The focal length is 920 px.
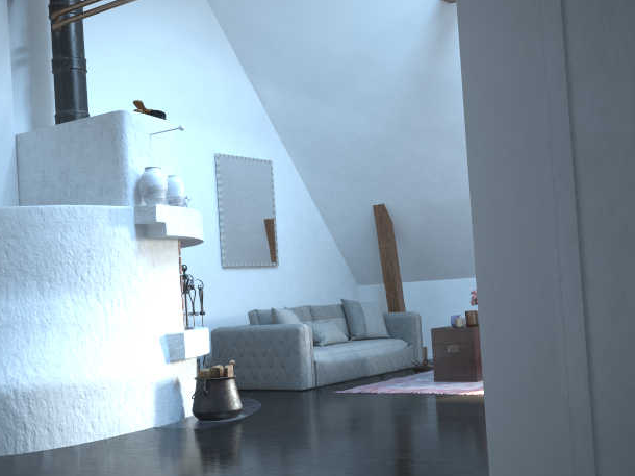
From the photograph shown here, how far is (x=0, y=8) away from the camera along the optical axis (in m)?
7.33

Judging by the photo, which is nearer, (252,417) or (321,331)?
(252,417)

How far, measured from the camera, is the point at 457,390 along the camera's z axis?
7.70 metres

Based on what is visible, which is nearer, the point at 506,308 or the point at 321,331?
the point at 506,308

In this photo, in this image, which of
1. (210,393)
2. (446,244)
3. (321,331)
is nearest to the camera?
(210,393)

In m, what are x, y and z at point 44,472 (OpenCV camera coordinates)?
(-1.48, 1.27, 4.91)

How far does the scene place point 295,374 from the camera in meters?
8.44

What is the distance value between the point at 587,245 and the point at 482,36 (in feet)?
3.34

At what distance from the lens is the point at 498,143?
10.5ft

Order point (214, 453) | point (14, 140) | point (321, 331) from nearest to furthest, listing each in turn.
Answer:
point (214, 453) → point (14, 140) → point (321, 331)

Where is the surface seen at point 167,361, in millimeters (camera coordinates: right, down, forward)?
(-1113, 917, 6754)

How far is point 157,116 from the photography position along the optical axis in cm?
714

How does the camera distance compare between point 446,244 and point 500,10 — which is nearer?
point 500,10

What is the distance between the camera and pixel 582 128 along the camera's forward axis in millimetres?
2581

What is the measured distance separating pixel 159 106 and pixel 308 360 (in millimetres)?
2882

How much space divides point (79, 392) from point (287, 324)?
297cm

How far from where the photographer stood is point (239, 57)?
10143 millimetres

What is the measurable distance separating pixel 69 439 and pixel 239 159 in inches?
186

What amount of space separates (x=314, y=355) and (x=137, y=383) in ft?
8.67

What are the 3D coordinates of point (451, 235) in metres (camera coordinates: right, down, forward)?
(1.52, -0.02, 10.65)

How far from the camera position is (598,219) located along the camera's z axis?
8.25 ft

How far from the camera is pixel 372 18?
30.1 feet

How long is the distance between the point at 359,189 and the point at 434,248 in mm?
1129
